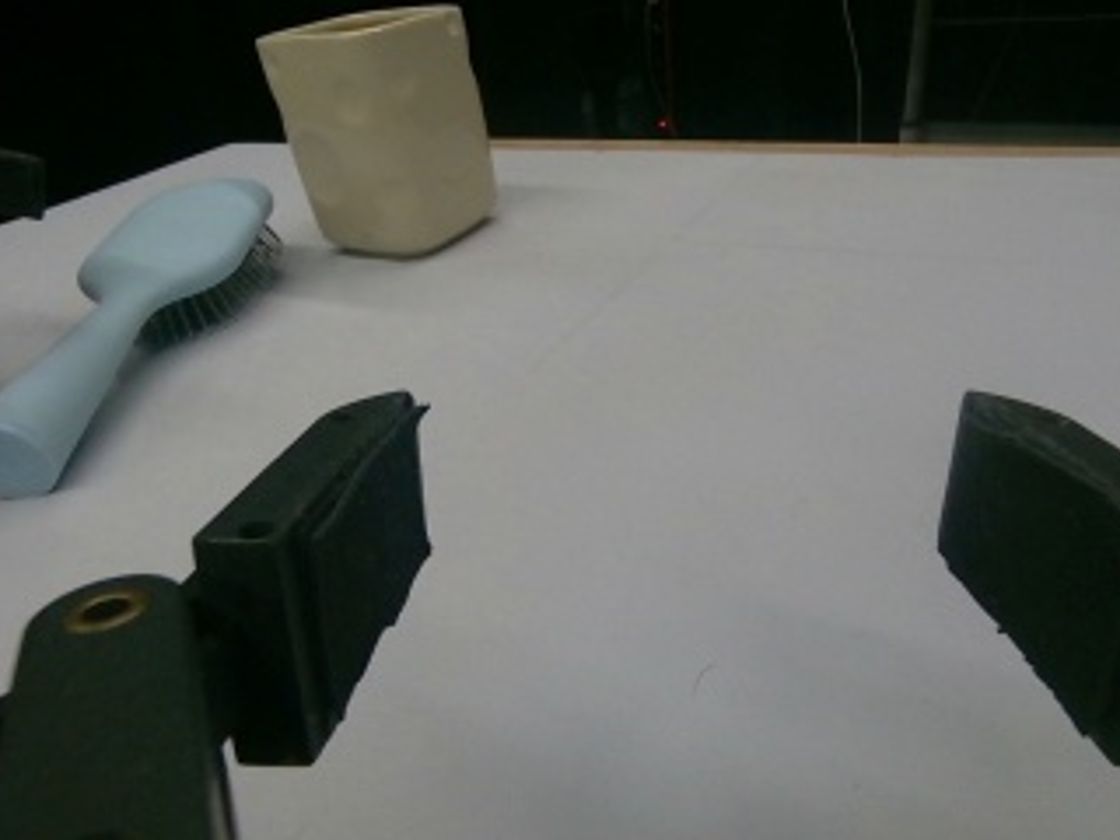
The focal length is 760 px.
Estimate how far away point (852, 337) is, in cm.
27.4
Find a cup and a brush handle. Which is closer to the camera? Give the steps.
Cup: at (369, 71), depth: about 33.8 cm
Brush handle: at (12, 446), depth: about 23.3 cm
Comparison: 23.3 < 33.8
Closer to the camera: brush handle
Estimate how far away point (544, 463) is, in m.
0.230
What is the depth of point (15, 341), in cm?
35.9
